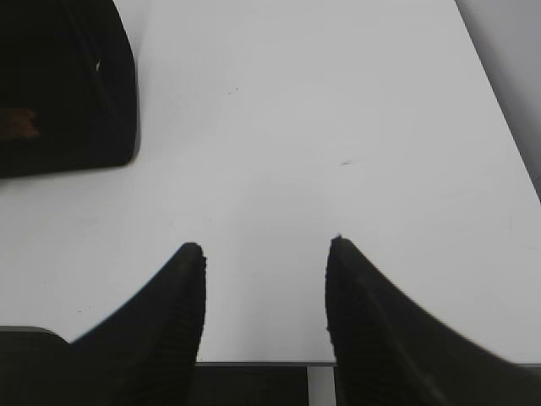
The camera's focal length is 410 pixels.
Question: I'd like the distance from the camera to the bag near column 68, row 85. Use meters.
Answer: 0.317 m

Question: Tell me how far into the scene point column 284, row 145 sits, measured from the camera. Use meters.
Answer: 0.418 m

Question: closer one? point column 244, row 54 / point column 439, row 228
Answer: Point column 439, row 228

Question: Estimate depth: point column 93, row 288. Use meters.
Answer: 0.330 m

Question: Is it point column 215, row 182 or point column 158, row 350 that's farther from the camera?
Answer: Point column 215, row 182

